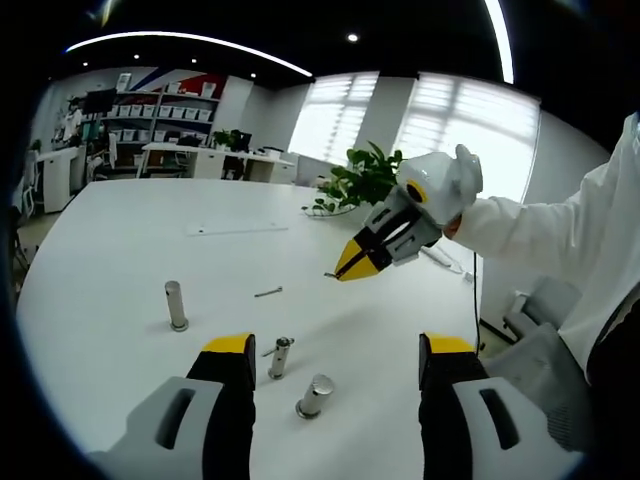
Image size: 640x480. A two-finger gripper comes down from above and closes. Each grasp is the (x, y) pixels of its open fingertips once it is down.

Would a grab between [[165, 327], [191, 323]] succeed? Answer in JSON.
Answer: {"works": false, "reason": "misses"}

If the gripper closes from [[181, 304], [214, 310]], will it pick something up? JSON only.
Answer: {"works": false, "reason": "finger_hits_object"}

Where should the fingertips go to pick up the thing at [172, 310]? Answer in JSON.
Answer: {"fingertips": [[151, 306], [199, 302]]}

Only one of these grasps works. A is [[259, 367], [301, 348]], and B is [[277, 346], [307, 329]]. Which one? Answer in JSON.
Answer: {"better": "A", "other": "finger_hits_object"}

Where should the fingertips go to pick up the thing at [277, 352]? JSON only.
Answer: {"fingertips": [[257, 361], [305, 357]]}

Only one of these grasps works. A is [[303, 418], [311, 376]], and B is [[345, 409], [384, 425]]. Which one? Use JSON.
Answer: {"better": "A", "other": "misses"}

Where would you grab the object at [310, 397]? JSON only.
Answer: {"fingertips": [[294, 387], [334, 408]]}

